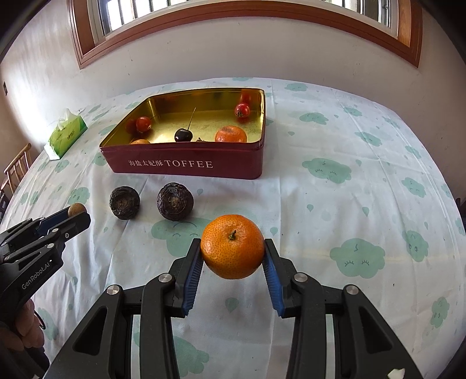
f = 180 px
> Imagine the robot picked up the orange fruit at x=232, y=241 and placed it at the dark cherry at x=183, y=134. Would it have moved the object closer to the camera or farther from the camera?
Farther.
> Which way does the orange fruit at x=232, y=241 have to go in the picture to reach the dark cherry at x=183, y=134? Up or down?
Up.
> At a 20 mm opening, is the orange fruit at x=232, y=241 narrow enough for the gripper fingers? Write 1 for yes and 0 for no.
0
